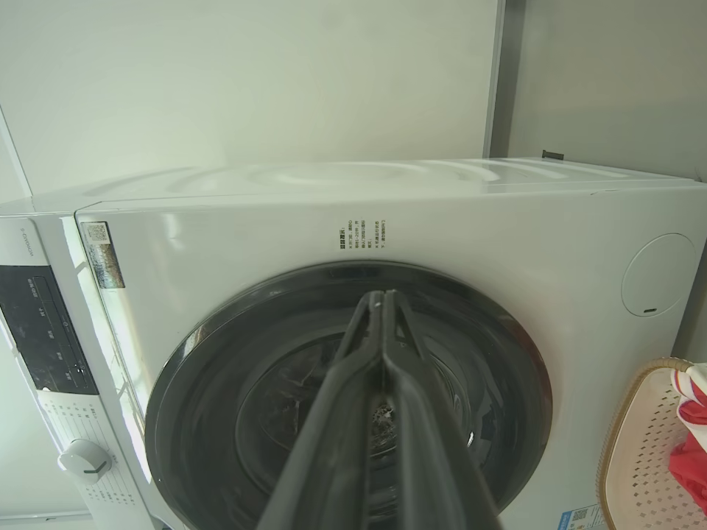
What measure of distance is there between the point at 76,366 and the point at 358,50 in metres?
0.82

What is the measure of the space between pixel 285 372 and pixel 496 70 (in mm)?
881

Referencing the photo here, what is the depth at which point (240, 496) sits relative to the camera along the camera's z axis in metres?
0.48

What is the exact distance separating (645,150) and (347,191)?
0.49 metres

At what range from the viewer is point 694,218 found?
39.1cm

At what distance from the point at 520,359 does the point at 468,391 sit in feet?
0.26

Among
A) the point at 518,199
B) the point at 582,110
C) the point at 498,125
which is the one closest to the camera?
the point at 518,199

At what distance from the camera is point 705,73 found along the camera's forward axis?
42.6 centimetres

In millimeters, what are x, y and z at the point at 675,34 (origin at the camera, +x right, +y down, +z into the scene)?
(455, -331, 471)

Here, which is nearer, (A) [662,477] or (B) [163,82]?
(A) [662,477]

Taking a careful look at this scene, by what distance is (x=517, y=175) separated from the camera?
524mm

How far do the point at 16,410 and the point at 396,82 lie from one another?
1.41 metres

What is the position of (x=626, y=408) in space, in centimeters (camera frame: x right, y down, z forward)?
(32.7, 17.2, 38.4)

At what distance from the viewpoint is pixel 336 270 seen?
38.2 centimetres

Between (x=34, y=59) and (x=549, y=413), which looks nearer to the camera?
(x=549, y=413)

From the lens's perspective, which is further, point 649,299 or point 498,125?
point 498,125

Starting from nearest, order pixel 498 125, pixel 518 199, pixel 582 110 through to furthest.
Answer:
pixel 518 199, pixel 582 110, pixel 498 125

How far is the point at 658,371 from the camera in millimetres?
351

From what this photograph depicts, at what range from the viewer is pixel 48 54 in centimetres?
86.9

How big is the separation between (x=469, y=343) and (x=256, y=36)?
830 millimetres

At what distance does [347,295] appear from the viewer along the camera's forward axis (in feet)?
1.29

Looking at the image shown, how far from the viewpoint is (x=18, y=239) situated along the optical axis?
1.340 ft

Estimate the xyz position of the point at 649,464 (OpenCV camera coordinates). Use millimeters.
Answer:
(387, 262, 407)
